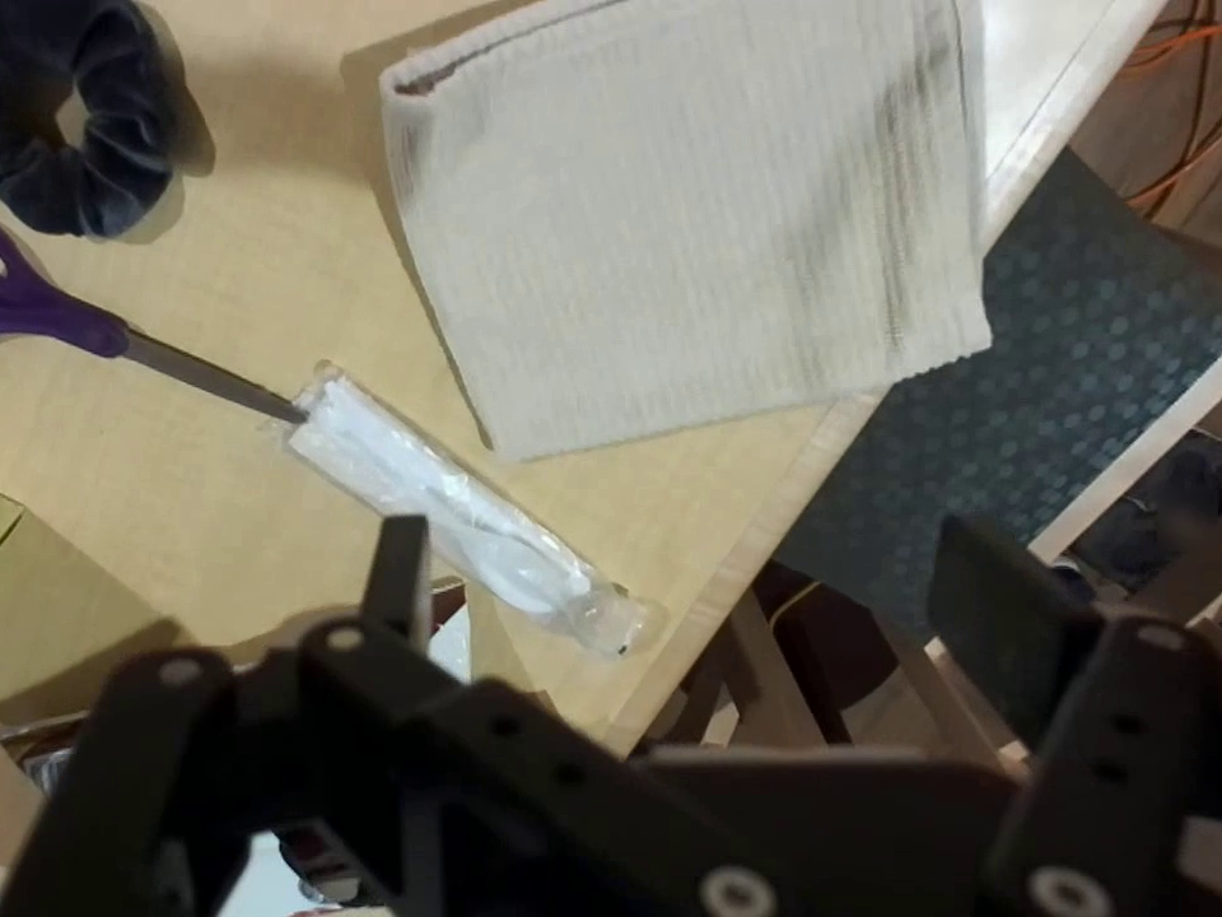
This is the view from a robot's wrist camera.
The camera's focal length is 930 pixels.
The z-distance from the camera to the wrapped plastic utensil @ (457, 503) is 450 mm.
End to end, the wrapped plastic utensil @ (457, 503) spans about 212 mm.
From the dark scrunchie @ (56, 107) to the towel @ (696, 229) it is 267 mm.
